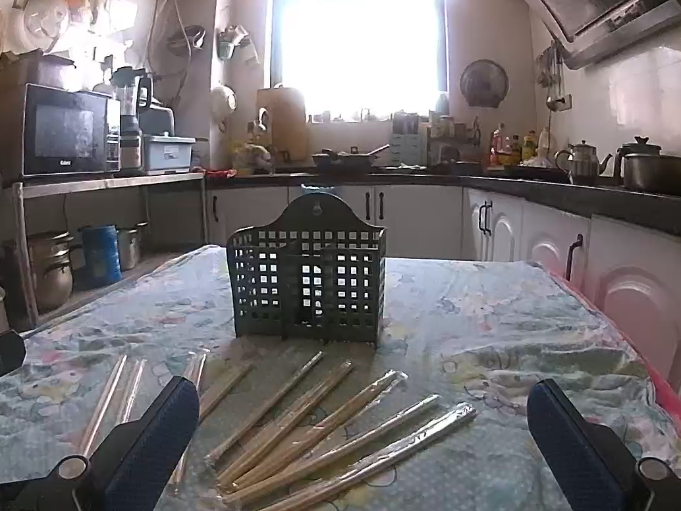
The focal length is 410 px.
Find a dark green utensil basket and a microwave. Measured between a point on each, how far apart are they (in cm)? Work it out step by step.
Dark green utensil basket: at (307, 273), depth ~ 44.0 cm
Microwave: at (39, 130), depth ~ 79.0 cm
Gap in the image plane ~ 90.9 cm
Depth gap = 79.0 - 44.0 = 35.0 cm
Straight-line distance = sqrt(gap in the image plane**2 + depth gap**2) = sqrt(90.9**2 + 35.0**2) = 97.4 cm
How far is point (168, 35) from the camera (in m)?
1.774
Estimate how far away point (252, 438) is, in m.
0.271
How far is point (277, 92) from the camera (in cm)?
224.7
